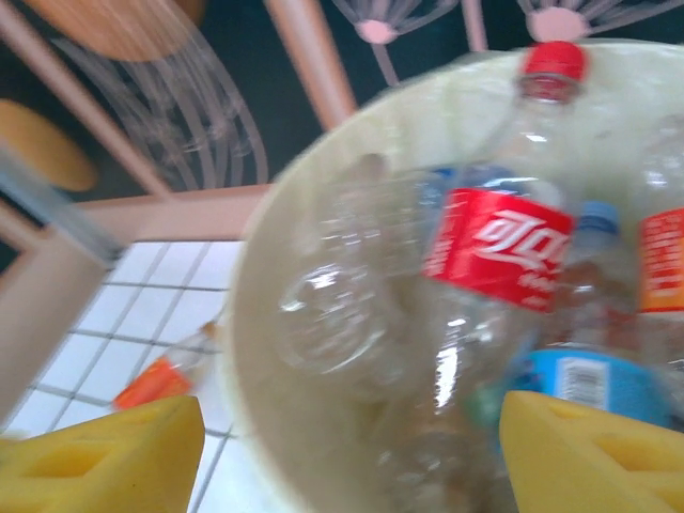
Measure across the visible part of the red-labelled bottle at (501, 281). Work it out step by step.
True span ≈ 5.8 cm
Edges: (426, 258), (551, 297)
Span in the image = √((551 - 426)² + (297 - 258)²) = 131 px
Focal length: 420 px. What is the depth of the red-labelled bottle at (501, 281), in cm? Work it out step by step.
Depth = focal length · true span / span in the image = 420 · 5.8 / 131 = 18.6 cm
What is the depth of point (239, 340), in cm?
19.0
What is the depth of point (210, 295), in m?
0.657
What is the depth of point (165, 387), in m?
0.514
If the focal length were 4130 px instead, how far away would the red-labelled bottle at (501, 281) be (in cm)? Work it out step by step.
Depth = focal length · true span / span in the image = 4130 · 5.8 / 131 = 182.9 cm
